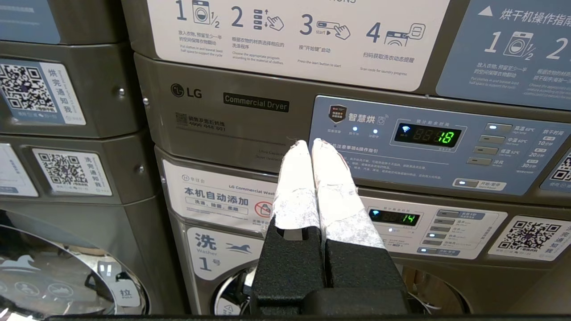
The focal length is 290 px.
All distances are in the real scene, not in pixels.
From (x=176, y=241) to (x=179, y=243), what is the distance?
0.011 metres

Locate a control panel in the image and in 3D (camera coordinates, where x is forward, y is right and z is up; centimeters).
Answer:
(428, 138), at (32.8, 16.0, 2.6)

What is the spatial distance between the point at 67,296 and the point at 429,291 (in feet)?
2.595

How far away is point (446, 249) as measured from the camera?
43.4 cm

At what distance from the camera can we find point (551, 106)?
0.972ft

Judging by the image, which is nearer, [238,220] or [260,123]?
[260,123]

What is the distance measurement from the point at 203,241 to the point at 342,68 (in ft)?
1.189

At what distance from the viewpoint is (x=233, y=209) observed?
17.05 inches

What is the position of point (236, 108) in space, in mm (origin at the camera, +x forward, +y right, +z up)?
(334, -57, 61)

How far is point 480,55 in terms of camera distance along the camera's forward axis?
273 mm

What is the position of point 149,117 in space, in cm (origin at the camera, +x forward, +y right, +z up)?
(39.0, -18.4, 5.8)

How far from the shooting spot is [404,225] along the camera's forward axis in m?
0.409

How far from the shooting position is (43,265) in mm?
614

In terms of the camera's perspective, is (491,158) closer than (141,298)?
Yes

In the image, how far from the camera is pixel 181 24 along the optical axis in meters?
0.292

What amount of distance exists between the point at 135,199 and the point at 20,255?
1.103 feet

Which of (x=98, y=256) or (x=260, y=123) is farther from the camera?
(x=98, y=256)

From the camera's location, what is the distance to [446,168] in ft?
1.148
